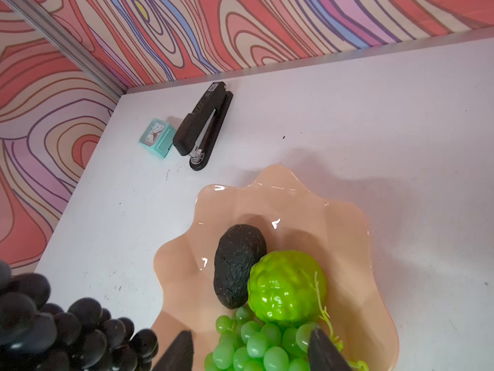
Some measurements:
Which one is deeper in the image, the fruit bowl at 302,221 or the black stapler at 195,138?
the black stapler
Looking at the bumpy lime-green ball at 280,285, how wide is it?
approximately 7.0cm
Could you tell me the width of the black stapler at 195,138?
approximately 6.3cm
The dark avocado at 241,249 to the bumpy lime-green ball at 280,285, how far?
approximately 6.2cm
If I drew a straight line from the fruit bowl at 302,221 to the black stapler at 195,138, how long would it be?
approximately 22.1cm
